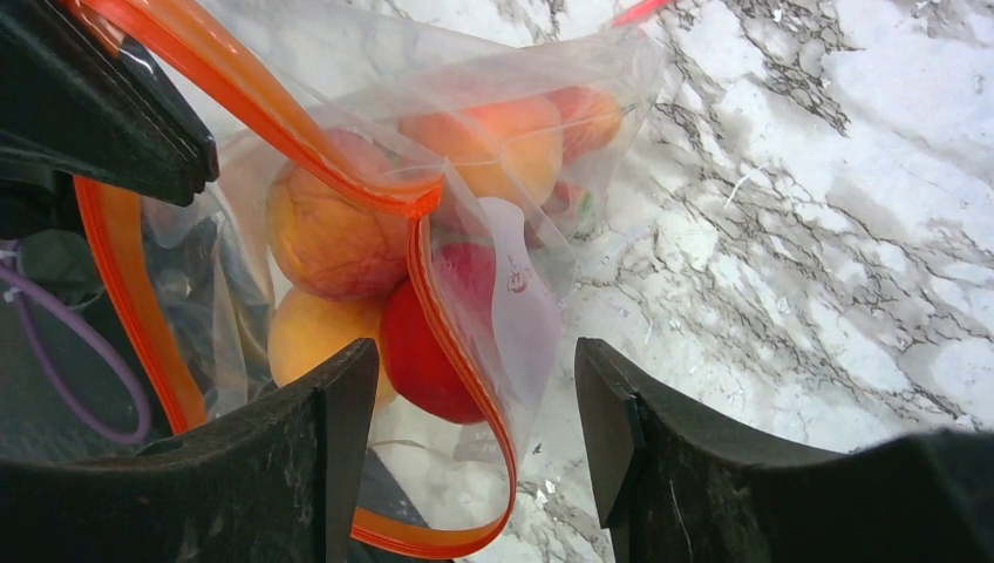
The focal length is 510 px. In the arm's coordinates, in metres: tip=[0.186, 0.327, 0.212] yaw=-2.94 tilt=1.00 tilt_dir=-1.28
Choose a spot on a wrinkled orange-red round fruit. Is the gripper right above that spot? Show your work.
Wrinkled orange-red round fruit: pixel (336, 241)
Going straight down, the gripper lands at: (529, 345)
Gap right in the image ≈ -0.055 m
Gap up in the image ≈ 0.038 m
Image right, in the arm's axes = (cos(yaw), sin(yaw)) = (cos(-2.94), sin(-2.94)) = (-0.980, -0.200)
Image up, in the arm's axes = (-sin(yaw), cos(yaw)) = (0.200, -0.980)
Move = gap right × image right + gap up × image up = -0.055 × (-0.980, -0.200) + 0.038 × (0.200, -0.980) = (0.061, -0.026) m
New position = tip + move = (0.186, 0.327) + (0.061, -0.026) = (0.247, 0.301) m
Distance to move = √(0.061² + (-0.026)²) = 0.066 m
Lined up (within 0.02 m)? 0.066 ≥ 0.02, so no
